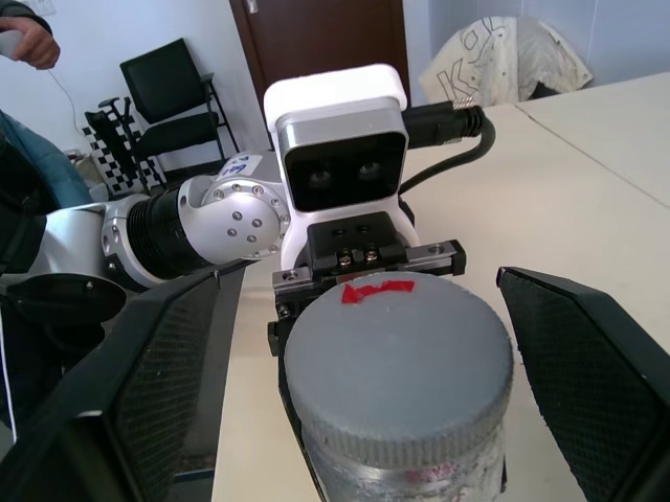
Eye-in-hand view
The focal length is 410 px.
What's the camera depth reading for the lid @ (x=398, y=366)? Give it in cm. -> 7.9 centimetres
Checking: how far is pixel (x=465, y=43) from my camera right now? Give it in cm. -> 125.7 centimetres
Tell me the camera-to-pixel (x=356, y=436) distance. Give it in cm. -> 7.0 centimetres
